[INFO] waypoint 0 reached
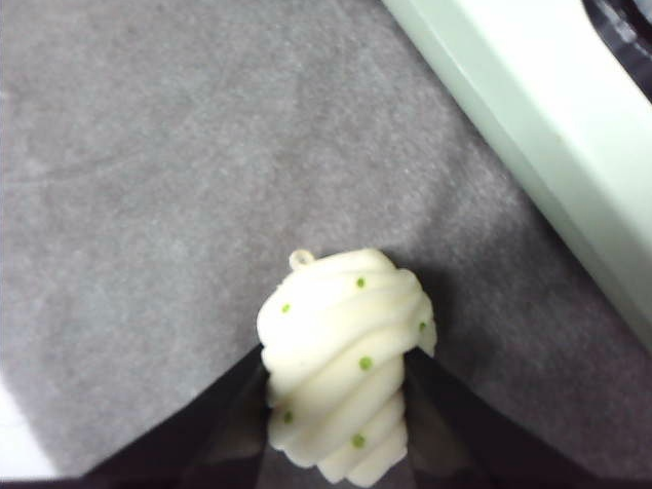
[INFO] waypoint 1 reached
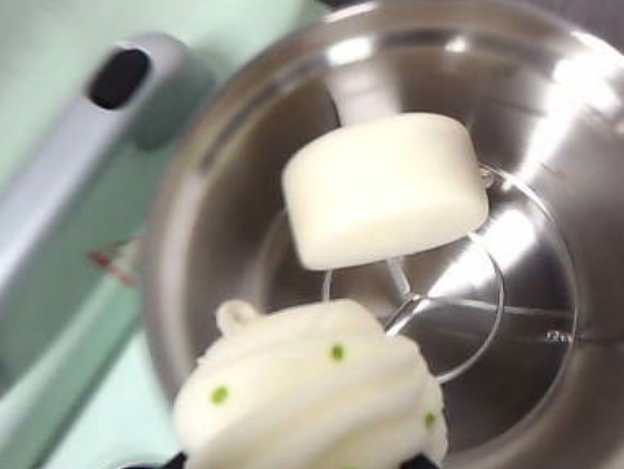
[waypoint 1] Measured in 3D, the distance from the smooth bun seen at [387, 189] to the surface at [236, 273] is 6.0 cm.
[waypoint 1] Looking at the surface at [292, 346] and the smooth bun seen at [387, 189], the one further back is the smooth bun seen at [387, 189].
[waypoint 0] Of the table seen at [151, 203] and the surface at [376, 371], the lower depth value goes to the surface at [376, 371].
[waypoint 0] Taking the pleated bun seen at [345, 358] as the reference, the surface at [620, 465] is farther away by 2.6 cm.
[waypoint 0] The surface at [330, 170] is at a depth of 13.9 cm.
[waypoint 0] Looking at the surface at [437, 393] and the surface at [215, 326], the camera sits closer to the surface at [437, 393].
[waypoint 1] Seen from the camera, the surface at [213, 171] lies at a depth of 22.4 cm.
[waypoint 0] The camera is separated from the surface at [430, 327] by 11.5 cm.
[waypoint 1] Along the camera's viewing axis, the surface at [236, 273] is 24.6 cm out.
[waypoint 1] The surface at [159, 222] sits 21.2 cm from the camera.
